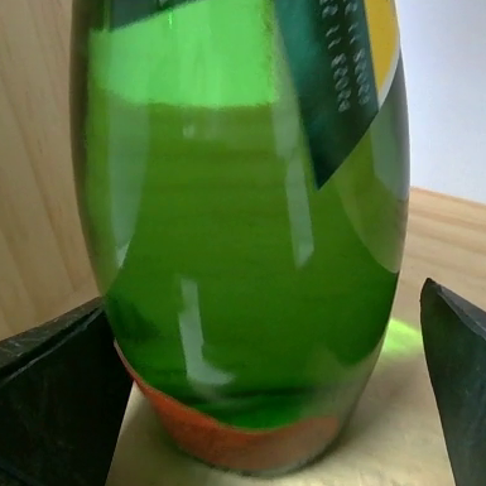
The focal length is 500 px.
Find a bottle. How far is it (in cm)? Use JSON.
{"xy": [240, 102], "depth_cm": 7.3}
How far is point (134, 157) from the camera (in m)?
0.078
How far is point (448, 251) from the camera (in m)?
0.192
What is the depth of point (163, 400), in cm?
10.6
